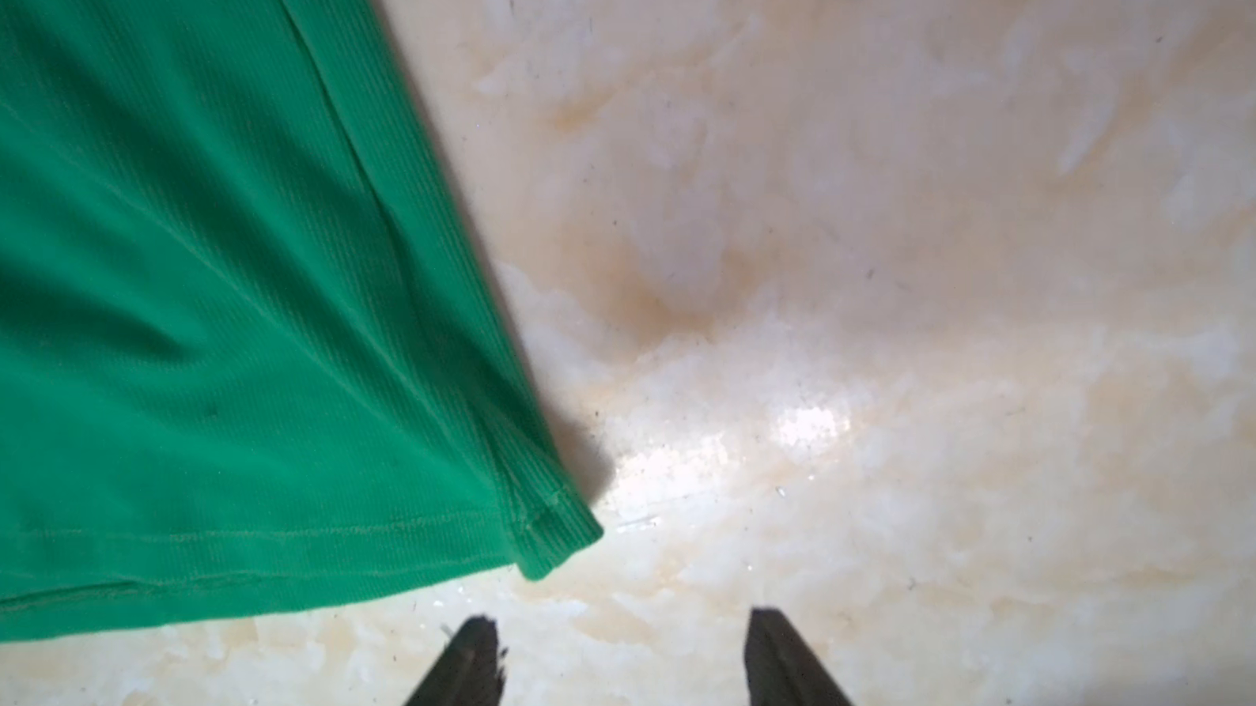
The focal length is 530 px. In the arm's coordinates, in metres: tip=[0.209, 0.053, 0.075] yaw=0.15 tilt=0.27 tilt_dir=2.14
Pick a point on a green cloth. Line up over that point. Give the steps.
Green cloth: pixel (193, 407)
Going straight down, the gripper lands at: (640, 482)
Offset right in the picture ≈ -0.134 m
Offset up in the picture ≈ 0.020 m
Picture right, in the arm's axes = (cos(yaw), sin(yaw)) = (cos(0.15), sin(0.15)) = (0.989, 0.149)
Picture up, in the arm's axes = (-sin(yaw), cos(yaw)) = (-0.149, 0.989)
Move = offset right * picture right + offset up * picture up = -0.134 * (0.989, 0.149) + 0.020 * (-0.149, 0.989) = (-0.136, 0.000) m
Target = tip + move = (0.209, 0.053) + (-0.136, 0.000) = (0.073, 0.053) m
Length of the move = sqrt((-0.136)^2 + 0.000^2) = 0.136 m
Lined up already (within 0.02 m)? 0.136 >= 0.02, so no
